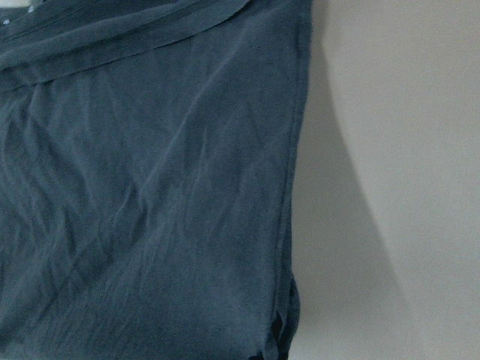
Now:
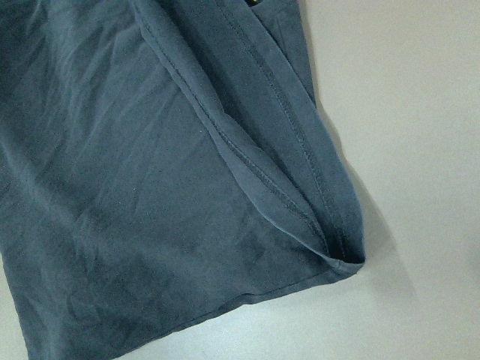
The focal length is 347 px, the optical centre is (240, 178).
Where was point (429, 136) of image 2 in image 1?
out of view
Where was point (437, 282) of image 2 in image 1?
out of view
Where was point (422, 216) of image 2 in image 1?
out of view
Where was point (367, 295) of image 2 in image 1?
out of view
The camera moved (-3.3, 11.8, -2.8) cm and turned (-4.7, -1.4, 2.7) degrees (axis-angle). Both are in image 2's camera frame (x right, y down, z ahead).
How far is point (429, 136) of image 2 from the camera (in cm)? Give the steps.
In image 1: out of view, so can't triangulate
Estimated depth ≈ 22.9 cm
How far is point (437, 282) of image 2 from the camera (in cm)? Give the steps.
In image 1: out of view, so can't triangulate
Estimated depth ≈ 21.6 cm
